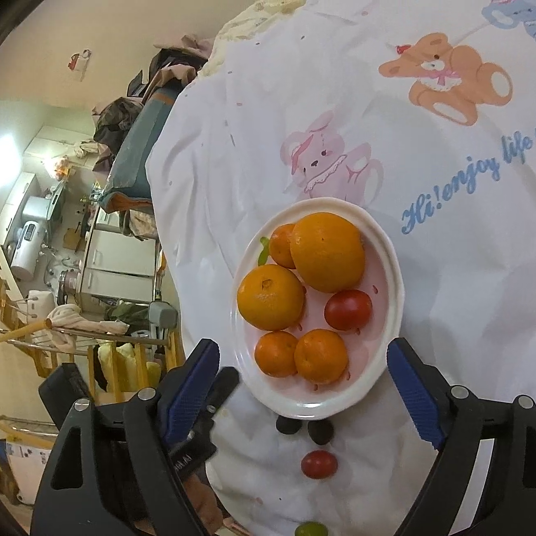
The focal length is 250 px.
Question: Can you estimate how wide the red cherry tomato seen at x=348, y=309 actually is?
1: 3.6 cm 2: 5.2 cm
Answer: 1

